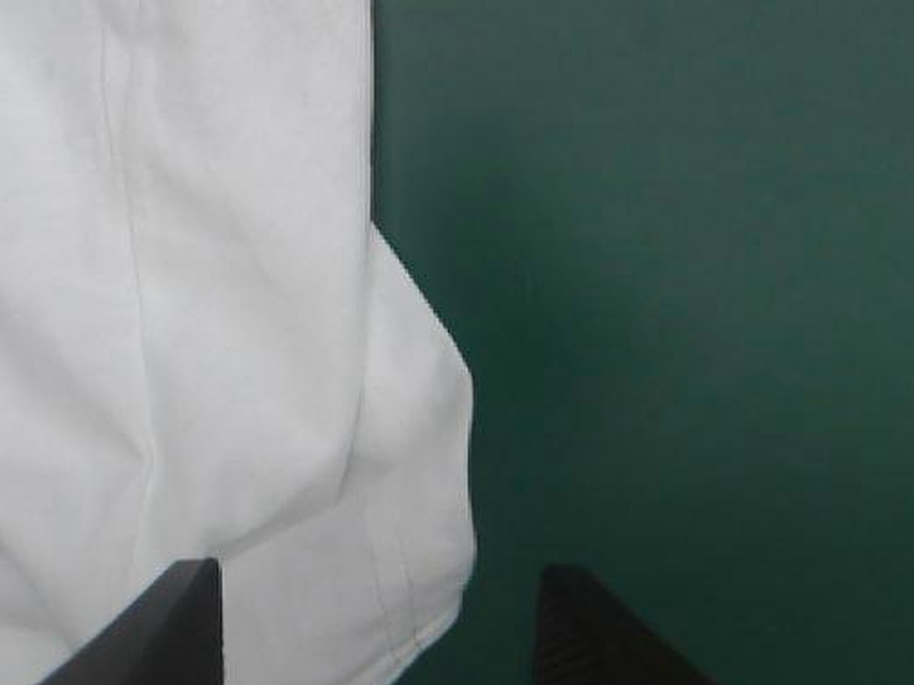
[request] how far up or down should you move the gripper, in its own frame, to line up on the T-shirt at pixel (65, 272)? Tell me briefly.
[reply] Jog 1.0 inches up.
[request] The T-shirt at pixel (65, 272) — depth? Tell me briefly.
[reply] Close to 8.4 inches.
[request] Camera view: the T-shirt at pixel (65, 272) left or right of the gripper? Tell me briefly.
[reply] From what I can see, left.
